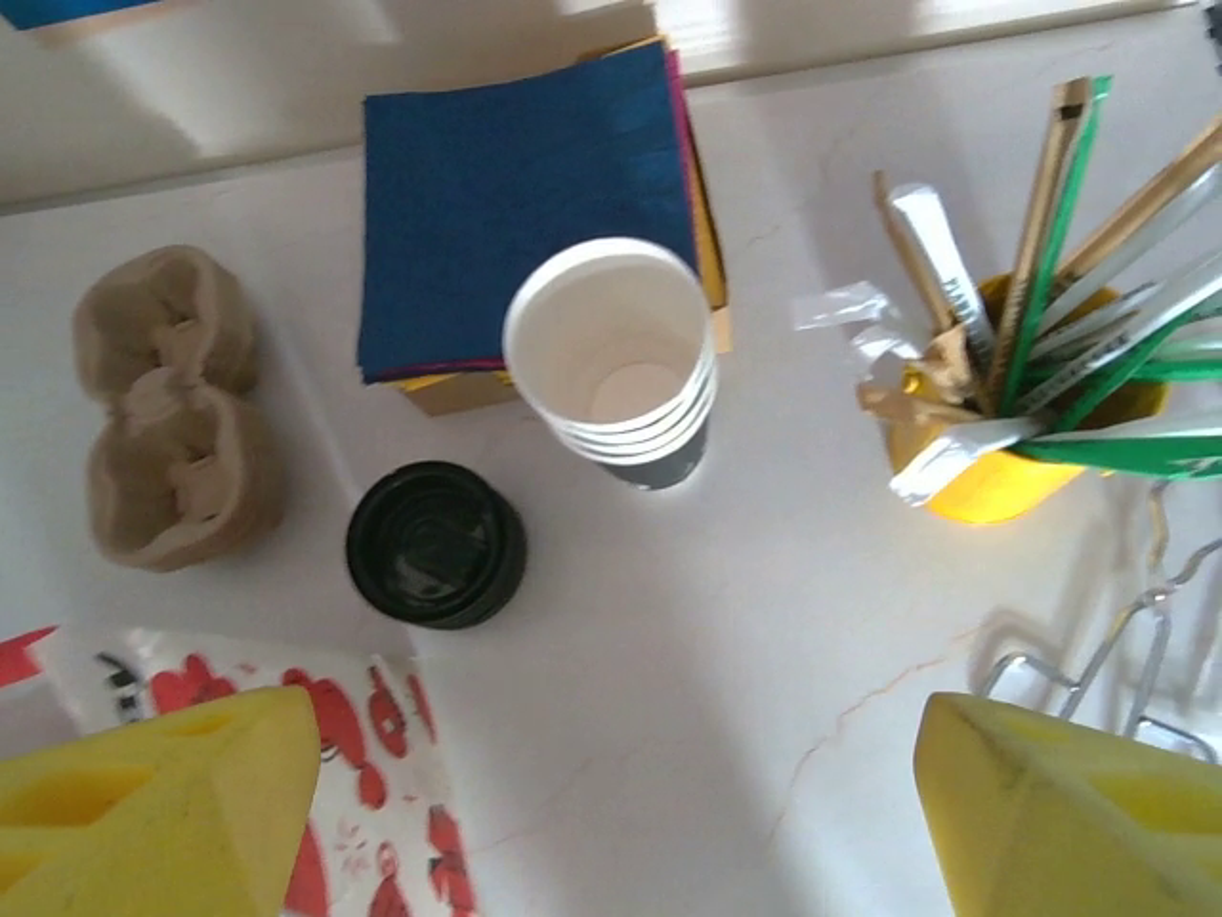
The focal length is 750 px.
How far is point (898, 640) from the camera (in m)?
0.405
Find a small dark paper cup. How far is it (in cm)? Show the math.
Position in the image: (436, 545)
Edge pixels: (346, 545), (526, 545)
Size in the image = 526 - 346 = 180 px
Actual size ≈ 9.7 cm
Distance from the camera = focal length · actual size / size in the image = 750 · 9.7 / 180 = 40.4 cm
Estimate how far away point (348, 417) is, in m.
0.513
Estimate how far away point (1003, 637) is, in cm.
39.5
